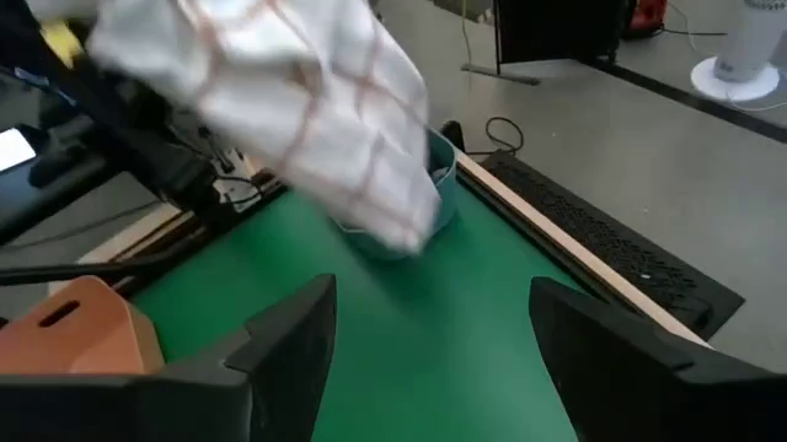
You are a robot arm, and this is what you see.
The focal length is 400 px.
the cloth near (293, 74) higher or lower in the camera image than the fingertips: Higher.
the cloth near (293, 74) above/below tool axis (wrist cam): Up: 56 millimeters.
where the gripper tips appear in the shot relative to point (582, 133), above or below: Below.
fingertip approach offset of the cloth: 187 millimeters.
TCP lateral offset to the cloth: Left: 81 millimeters.
